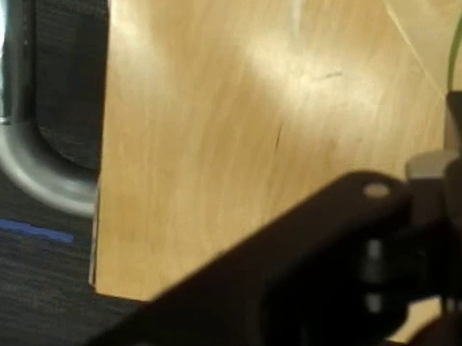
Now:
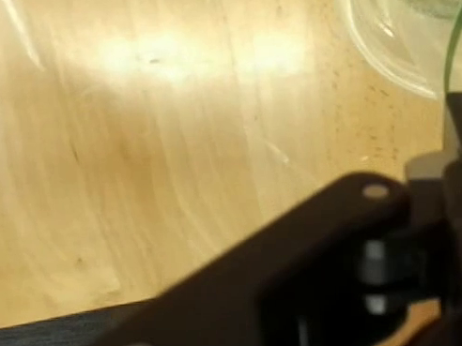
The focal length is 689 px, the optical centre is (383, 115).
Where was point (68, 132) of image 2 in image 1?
[284, 112]
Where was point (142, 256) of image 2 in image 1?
hidden
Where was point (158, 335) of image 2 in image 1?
on the gripper
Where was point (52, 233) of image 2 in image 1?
[208, 213]
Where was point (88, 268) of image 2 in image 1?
hidden
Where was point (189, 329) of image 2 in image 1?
on the gripper
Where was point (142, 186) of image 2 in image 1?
hidden
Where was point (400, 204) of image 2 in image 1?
on the gripper
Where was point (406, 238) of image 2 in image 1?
on the gripper
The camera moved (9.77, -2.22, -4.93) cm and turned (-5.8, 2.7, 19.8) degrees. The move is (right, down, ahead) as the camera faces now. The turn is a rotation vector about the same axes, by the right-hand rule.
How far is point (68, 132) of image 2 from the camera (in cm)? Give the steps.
Match in image 1: (284, 112)
Lens distortion: small
Corrected for the turn = (284, 112) rotated by (5.8, -2.7, -19.8) degrees = (244, 83)
Parallax in x = 244 − 68 = 176 px
Pixels from centre = 244 − 383 = -139 px
Depth = (focal length × move right − pixels from centre × move ahead) / parallax = (689 × 9.77 − (-139) × (-4.93)) / 176 = (6731.53 − 685.27) / 176 = 6046.26 / 176 = 34.4 cm
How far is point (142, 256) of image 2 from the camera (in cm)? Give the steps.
Match in image 1: hidden, so can't triangulate
Depth by eye ≈ 39.8 cm
